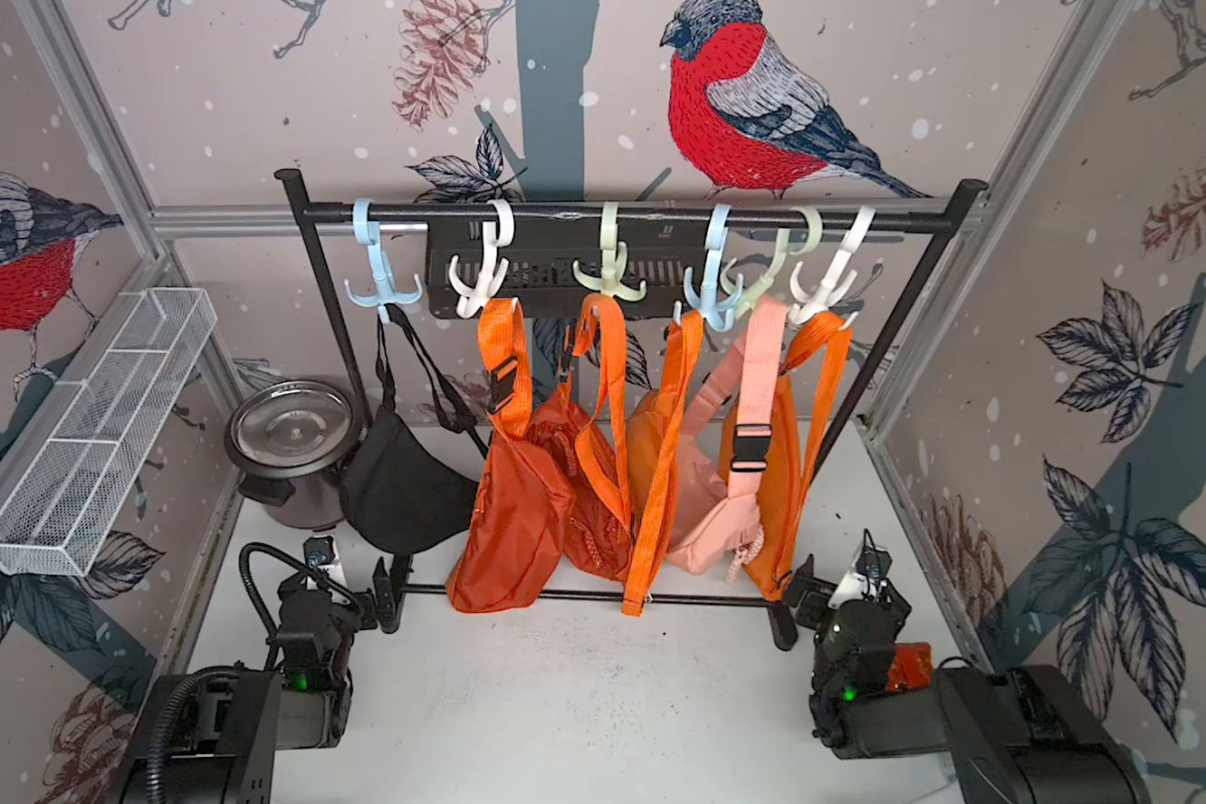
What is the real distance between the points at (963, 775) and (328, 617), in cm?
59.4
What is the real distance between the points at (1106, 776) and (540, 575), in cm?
60.4
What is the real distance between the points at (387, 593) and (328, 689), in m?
0.155
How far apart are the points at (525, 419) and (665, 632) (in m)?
0.388
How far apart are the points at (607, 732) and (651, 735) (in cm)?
5.7
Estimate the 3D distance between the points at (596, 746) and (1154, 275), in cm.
80.3
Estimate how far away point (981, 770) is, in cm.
47.3
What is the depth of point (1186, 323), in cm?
63.6
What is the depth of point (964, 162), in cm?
90.6
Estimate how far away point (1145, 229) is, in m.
0.687
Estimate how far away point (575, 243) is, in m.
0.623
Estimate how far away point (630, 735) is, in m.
0.869
